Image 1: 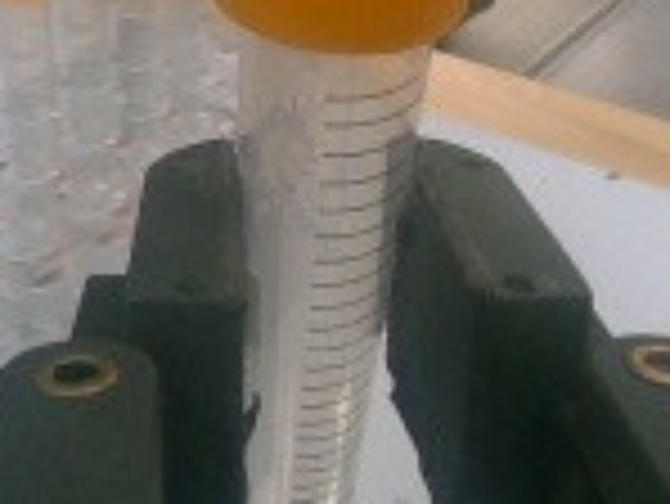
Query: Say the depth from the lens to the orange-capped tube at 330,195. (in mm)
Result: roughly 78 millimetres
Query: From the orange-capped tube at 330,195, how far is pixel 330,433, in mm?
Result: roughly 31 millimetres
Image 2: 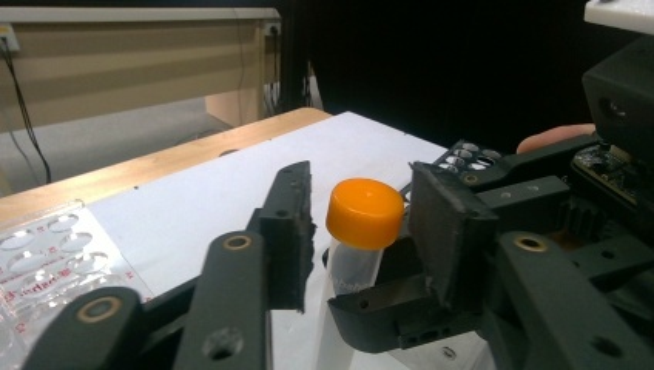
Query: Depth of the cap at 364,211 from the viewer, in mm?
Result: roughly 88 millimetres
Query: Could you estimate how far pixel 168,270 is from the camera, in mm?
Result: roughly 280 millimetres
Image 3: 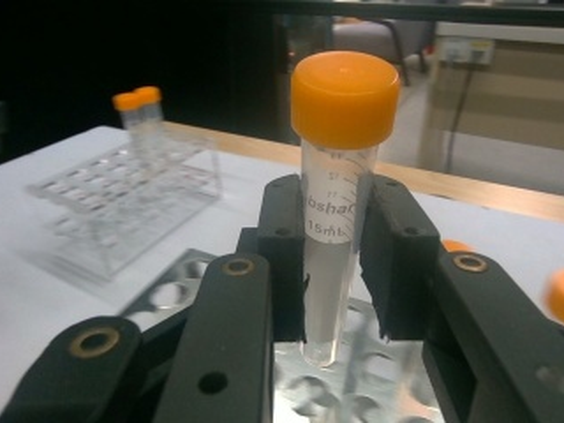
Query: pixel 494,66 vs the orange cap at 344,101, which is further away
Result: pixel 494,66
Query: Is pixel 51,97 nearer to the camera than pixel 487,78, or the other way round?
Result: pixel 51,97
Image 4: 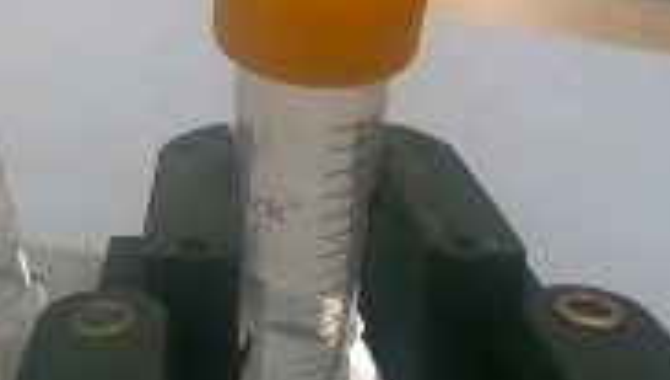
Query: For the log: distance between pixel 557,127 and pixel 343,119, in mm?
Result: roughly 252 millimetres
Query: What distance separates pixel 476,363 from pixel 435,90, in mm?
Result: roughly 247 millimetres
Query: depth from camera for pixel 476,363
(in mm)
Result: roughly 81 millimetres
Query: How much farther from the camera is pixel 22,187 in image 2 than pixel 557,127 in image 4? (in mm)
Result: 1049 millimetres
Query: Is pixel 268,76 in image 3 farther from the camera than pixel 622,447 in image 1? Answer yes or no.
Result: yes
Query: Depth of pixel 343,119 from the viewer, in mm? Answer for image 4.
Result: roughly 73 millimetres
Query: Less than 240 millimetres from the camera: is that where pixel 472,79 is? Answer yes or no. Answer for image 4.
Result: no
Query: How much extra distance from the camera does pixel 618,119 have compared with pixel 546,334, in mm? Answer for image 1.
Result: roughly 430 millimetres
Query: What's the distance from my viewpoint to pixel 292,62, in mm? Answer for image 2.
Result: roughly 1469 millimetres
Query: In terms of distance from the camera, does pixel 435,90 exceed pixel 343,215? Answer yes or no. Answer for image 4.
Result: yes
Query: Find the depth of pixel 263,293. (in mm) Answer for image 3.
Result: roughly 63 millimetres
